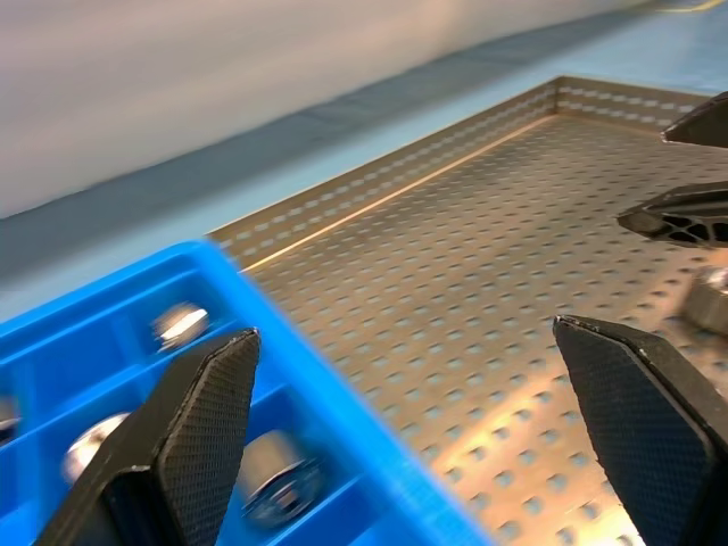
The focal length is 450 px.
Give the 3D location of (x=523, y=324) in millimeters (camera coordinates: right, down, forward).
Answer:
(93, 27, 260)

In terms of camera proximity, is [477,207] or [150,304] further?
[477,207]

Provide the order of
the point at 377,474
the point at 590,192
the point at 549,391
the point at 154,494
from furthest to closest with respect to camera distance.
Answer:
1. the point at 590,192
2. the point at 549,391
3. the point at 377,474
4. the point at 154,494

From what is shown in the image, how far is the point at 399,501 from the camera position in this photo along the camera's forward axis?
133mm

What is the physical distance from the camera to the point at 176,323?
24.7 centimetres

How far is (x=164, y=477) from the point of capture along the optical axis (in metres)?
0.061

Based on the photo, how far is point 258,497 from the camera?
174mm

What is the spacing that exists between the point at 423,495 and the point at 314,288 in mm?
189

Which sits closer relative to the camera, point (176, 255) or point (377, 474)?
point (377, 474)

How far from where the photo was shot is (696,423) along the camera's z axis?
6.2 cm

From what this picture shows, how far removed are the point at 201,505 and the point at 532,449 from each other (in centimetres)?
17.1

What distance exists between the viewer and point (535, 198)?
361mm

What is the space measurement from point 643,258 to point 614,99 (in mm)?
224

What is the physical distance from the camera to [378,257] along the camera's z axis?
32.8 cm

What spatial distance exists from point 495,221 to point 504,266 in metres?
0.057

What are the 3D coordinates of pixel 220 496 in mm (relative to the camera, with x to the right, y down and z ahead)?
(-25, 39, 79)

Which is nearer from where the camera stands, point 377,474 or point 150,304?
point 377,474

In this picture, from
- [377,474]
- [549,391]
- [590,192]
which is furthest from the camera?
[590,192]

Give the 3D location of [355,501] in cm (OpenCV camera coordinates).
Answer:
(-0.3, 8.2, 16.4)

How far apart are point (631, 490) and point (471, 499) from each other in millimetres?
124

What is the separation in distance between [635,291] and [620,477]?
22.2 centimetres

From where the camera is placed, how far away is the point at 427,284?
11.72 inches

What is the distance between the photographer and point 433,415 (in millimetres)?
223
